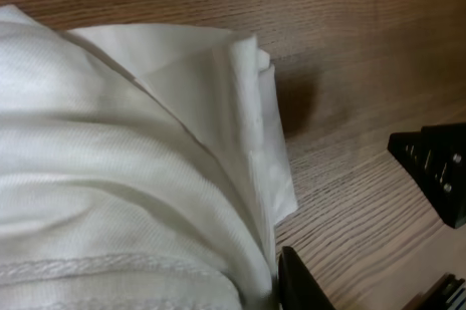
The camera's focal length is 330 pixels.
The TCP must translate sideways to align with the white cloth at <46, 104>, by 11.2 centimetres to the left.
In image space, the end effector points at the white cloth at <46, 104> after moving up.
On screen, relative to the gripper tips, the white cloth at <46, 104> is higher.
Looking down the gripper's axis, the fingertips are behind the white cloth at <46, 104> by 9.1 centimetres.
